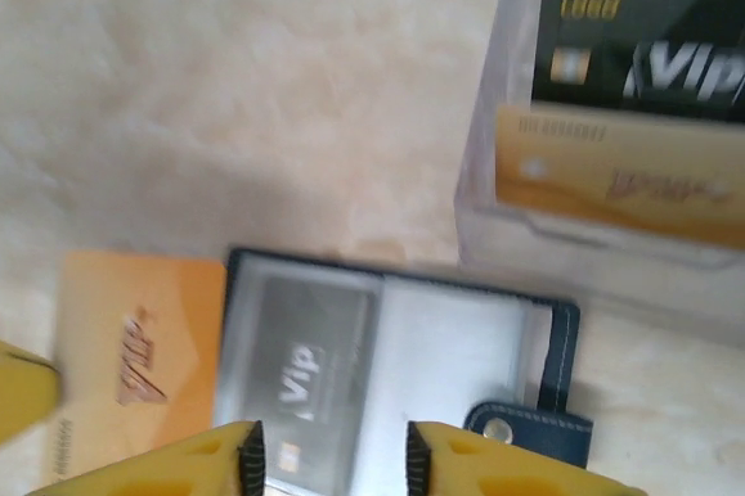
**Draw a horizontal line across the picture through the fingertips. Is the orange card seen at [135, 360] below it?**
No.

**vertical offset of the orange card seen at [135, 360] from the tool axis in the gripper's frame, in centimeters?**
The gripper's vertical error to the orange card seen at [135, 360], expressed in its own frame, is 3.2 cm down.

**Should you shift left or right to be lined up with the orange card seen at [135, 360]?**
Left, that's it.

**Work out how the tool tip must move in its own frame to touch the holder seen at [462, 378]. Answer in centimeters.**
Measured from the fingertips in the end effector's frame, the holder seen at [462, 378] lies 4.8 cm right, 5.1 cm down and 8.1 cm forward.

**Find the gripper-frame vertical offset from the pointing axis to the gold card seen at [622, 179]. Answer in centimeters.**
The gripper's vertical error to the gold card seen at [622, 179], expressed in its own frame, is 2.4 cm up.

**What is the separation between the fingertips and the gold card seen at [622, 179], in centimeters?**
Approximately 12.9 cm.

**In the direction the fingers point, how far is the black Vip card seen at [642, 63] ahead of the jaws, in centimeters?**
Approx. 9.3 cm.

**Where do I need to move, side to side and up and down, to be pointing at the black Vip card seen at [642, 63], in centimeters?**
Needs 9.4 cm right and 5.9 cm up to point at the black Vip card seen at [642, 63].

